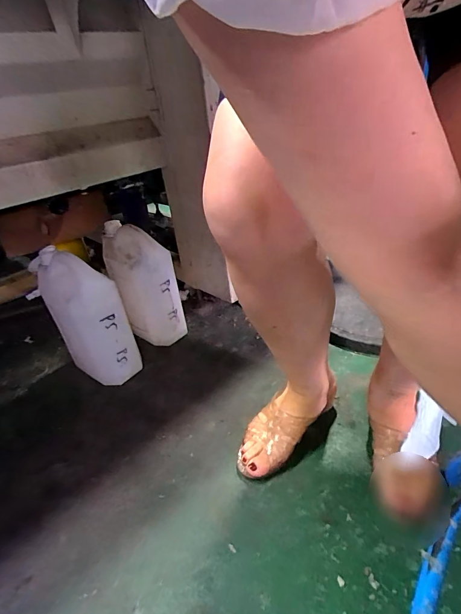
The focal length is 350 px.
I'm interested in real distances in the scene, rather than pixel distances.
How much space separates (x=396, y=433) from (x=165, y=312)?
1.804 ft

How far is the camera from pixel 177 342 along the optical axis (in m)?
0.908

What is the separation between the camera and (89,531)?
0.518m

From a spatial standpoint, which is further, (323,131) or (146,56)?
(146,56)

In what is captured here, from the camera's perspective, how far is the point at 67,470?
63.1cm

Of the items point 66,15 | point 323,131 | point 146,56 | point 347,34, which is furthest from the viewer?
point 146,56

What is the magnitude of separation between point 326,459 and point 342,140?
53.7 cm

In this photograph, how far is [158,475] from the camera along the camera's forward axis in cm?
57.8

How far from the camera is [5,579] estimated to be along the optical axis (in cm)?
48.0

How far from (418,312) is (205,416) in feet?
1.831

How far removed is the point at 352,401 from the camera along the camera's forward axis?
2.142 ft

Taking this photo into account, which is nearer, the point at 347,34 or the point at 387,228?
the point at 347,34

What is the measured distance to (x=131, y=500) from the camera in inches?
21.48

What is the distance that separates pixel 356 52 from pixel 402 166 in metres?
0.053

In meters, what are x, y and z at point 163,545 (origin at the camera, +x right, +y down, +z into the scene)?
(-0.094, 0.337, 0.488)

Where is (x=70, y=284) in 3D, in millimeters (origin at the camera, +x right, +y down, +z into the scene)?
(-307, -44, 665)

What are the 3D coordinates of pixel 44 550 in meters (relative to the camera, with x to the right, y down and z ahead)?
(-0.274, 0.359, 0.508)

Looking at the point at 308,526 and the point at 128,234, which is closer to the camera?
the point at 308,526

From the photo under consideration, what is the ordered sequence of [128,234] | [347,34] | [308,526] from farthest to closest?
[128,234]
[308,526]
[347,34]

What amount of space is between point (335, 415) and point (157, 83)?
74.1cm

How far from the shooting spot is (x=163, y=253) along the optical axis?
2.628 feet

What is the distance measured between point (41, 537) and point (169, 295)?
0.504 meters

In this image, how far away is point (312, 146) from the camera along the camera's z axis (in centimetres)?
16.9
